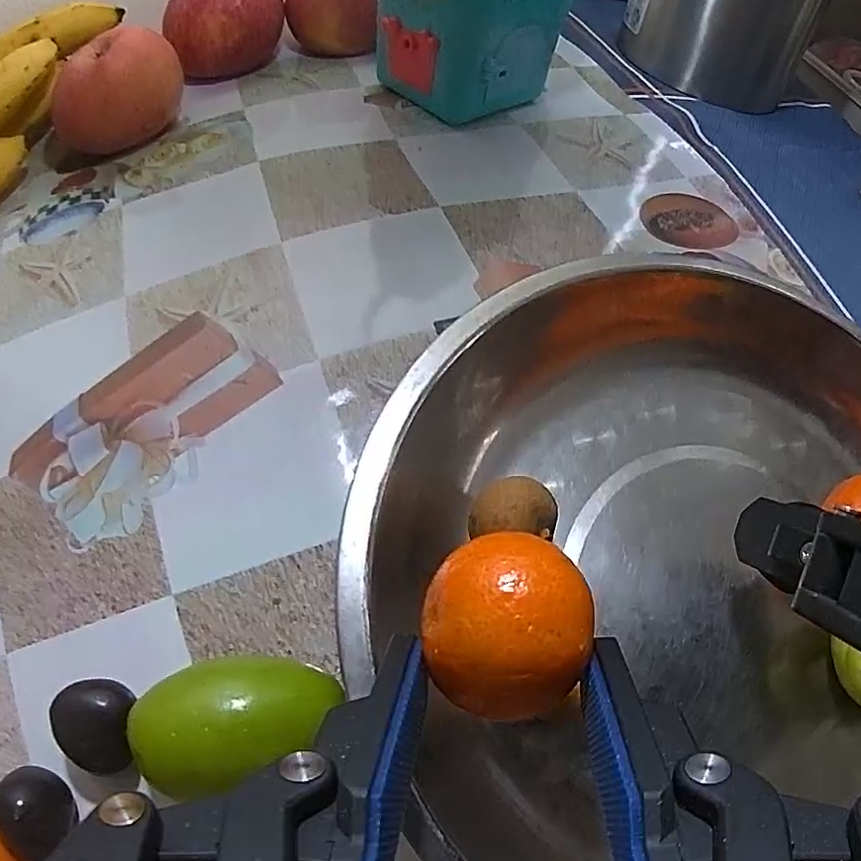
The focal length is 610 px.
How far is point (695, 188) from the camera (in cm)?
26.8
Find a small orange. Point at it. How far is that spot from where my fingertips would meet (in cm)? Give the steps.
Where the fingertips would meet: pixel (495, 650), depth ≈ 13.1 cm
Small orange: pixel (511, 615), depth ≈ 10.4 cm
Ahead = object depth − fingertip depth = 10.4 − 13.1 = -2.7 cm
Right of the fingertips ≈ 0.3 cm
Down from the fingertips ≈ -1.3 cm
Straight-line distance = √(ahead² + right² + down²) = √((-2.7)² + 0.3² + (-1.3)²) = 3.0 cm
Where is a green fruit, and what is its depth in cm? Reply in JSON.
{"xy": [225, 717], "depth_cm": 12.3}
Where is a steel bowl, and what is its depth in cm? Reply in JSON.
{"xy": [664, 391], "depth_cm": 21.1}
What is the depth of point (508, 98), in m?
0.27
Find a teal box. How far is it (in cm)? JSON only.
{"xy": [466, 56], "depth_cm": 22.6}
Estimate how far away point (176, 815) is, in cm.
6.7
